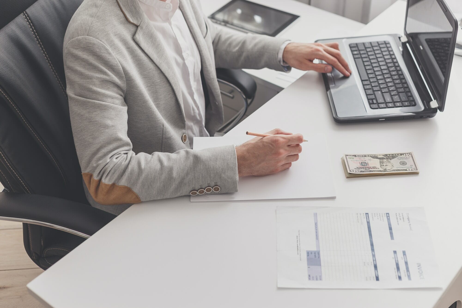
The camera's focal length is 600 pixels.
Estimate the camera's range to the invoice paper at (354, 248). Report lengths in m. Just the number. 1.14
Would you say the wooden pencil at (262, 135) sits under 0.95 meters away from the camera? no
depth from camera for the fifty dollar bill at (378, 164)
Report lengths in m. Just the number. 1.28
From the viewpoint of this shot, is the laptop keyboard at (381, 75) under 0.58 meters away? no
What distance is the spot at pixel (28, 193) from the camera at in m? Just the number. 1.31
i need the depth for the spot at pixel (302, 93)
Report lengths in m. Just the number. 1.48
